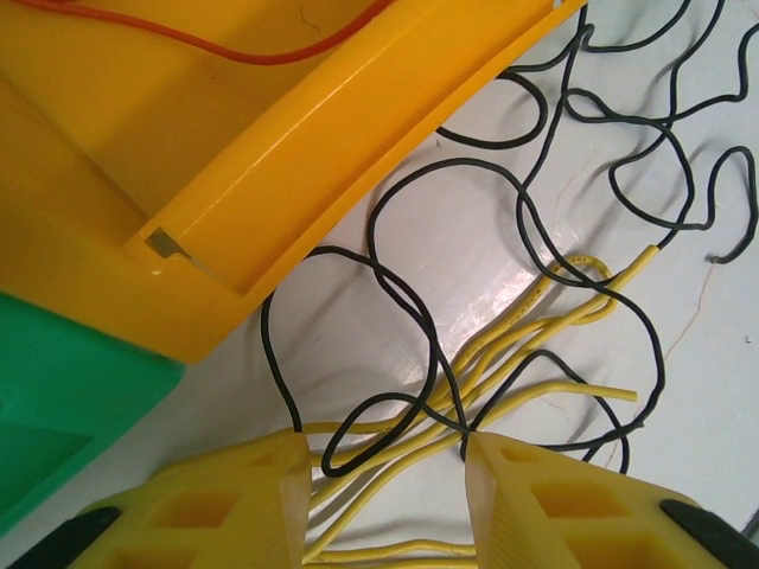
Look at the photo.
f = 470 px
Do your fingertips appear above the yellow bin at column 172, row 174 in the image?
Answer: no
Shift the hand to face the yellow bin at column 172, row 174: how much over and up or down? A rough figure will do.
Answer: left by 5 cm and up by 5 cm
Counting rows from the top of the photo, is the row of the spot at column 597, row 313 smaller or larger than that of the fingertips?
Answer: smaller
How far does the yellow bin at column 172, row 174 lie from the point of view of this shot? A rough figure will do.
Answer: 10 cm
